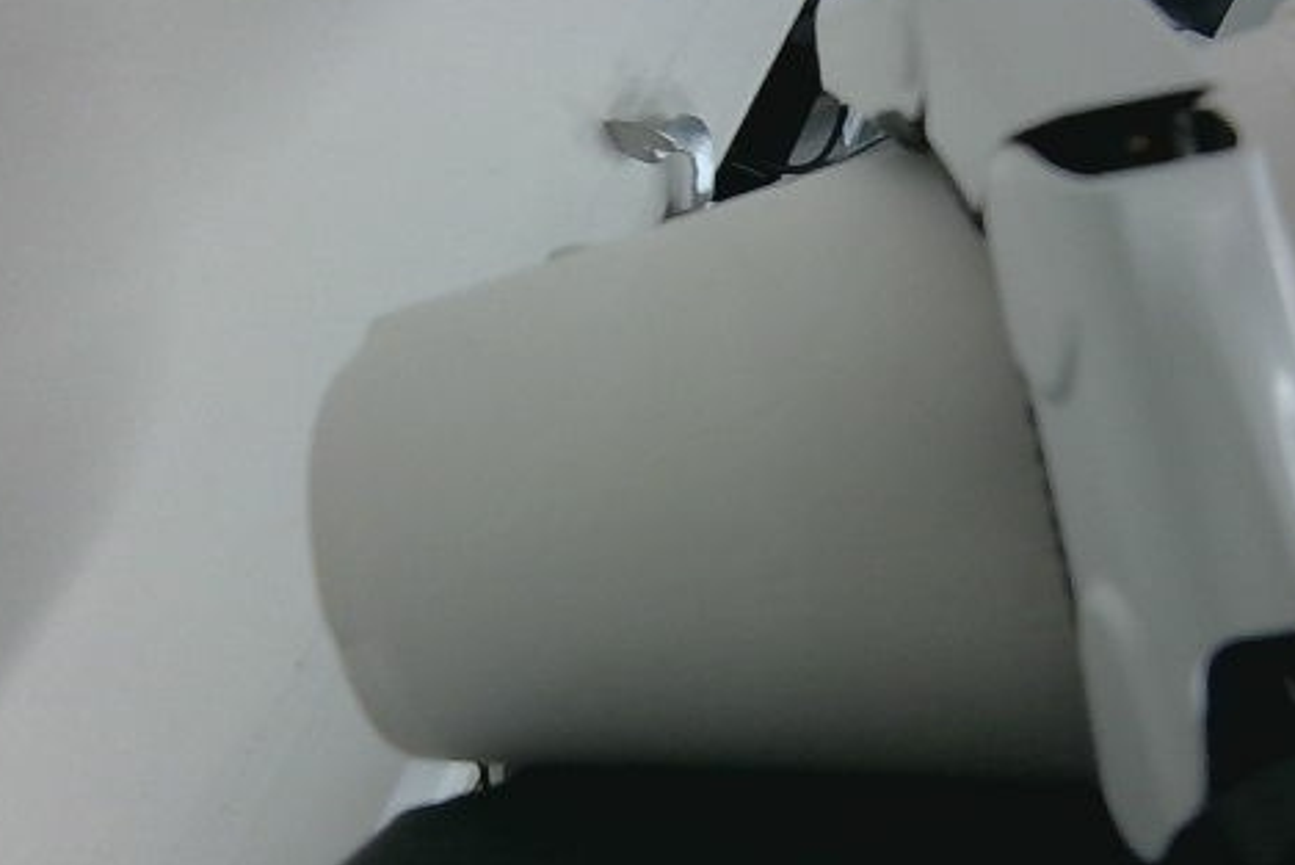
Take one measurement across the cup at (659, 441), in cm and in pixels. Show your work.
Real size ~ 5.2 cm
Opposite edges: (614, 241), (732, 761)
Size in the image = sqrt((732 - 614)**2 + (761 - 241)**2) = 533 px
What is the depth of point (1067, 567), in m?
0.10
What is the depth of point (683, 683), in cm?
11.4
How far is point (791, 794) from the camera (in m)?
0.11
